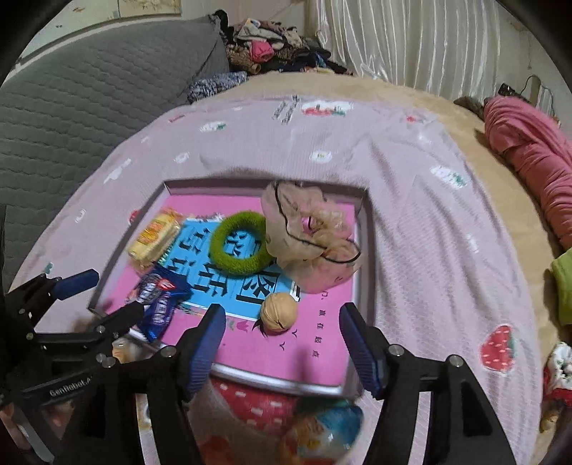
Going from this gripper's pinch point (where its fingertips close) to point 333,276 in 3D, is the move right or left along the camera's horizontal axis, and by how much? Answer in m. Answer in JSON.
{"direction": "right", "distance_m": 0.043}

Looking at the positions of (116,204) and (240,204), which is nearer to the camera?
(240,204)

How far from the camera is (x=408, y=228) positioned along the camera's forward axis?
237 millimetres

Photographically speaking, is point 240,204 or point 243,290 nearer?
point 243,290

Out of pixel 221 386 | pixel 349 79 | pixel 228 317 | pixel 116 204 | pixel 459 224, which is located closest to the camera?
pixel 221 386

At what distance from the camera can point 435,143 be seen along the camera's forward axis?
1.201 ft

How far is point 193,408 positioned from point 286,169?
1.053ft

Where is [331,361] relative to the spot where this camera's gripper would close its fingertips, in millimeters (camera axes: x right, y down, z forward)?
(39, 56, 34)

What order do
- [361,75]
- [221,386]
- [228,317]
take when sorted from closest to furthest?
1. [221,386]
2. [228,317]
3. [361,75]

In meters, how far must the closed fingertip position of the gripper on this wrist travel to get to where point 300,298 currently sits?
0.076

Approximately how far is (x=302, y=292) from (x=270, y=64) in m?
1.621

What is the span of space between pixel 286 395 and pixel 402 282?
15.4cm

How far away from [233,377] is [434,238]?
0.263 m

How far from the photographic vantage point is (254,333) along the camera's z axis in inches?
7.33

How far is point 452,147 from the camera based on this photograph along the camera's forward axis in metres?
0.360

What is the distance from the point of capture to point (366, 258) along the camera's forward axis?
0.208 m

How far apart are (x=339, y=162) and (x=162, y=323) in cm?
31.7

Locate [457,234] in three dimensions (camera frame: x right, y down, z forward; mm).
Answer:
(228, -20, 222)

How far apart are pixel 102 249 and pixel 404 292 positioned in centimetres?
42.1

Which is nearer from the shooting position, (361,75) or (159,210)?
(159,210)

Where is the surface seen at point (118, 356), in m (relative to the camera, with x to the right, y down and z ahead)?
(-0.167, 0.108, 0.155)

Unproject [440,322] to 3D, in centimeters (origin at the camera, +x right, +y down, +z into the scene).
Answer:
(15.3, 7.1, 16.7)

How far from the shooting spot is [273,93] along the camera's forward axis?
67.7 centimetres

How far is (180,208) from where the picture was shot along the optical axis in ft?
0.971

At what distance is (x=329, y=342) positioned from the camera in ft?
0.571

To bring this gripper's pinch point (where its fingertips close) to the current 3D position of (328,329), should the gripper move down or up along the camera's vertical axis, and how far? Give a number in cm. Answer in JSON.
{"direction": "down", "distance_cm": 3.4}

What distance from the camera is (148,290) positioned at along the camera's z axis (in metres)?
0.191
